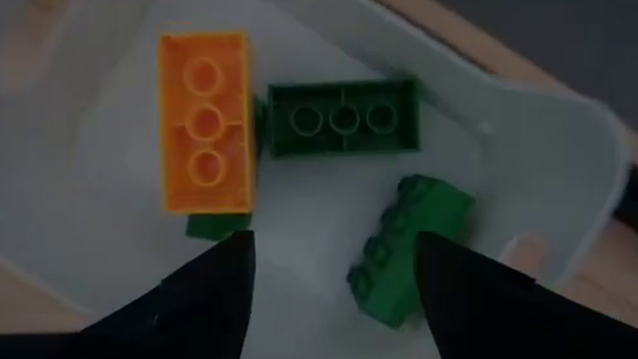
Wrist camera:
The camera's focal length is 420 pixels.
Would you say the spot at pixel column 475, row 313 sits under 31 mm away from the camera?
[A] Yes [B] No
[B] No

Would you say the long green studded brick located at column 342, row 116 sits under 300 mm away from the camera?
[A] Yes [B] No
[A] Yes

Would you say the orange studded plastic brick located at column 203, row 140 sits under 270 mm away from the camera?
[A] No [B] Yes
[B] Yes

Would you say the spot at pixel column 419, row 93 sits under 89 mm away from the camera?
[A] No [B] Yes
[A] No

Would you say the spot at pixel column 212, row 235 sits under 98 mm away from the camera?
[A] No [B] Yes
[A] No

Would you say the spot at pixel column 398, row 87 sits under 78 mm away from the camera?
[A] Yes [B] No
[B] No

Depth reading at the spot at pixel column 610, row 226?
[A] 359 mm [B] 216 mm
[B] 216 mm

